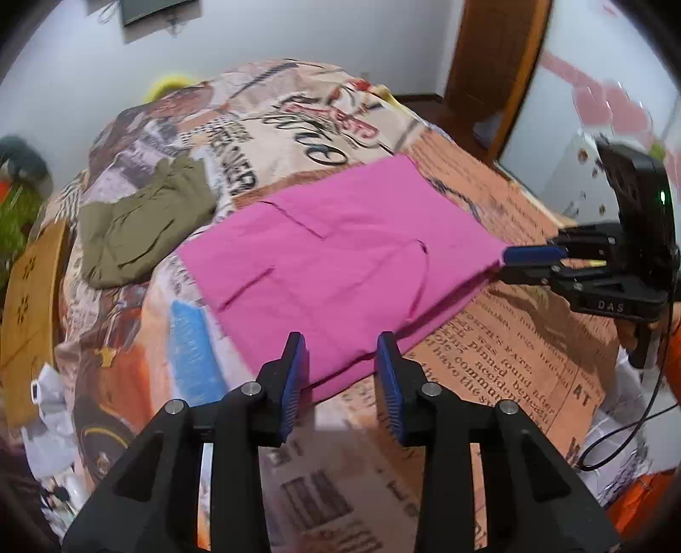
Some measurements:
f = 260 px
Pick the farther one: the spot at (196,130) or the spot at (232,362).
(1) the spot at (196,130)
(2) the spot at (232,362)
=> (1)
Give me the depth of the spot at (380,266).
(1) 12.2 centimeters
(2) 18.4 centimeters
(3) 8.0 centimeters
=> (2)
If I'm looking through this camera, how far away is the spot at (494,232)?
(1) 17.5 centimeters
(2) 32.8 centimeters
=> (2)
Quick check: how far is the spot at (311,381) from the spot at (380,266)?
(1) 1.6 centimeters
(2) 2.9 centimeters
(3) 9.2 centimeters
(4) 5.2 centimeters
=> (3)
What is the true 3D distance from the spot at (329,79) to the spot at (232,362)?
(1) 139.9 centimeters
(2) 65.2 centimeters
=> (2)
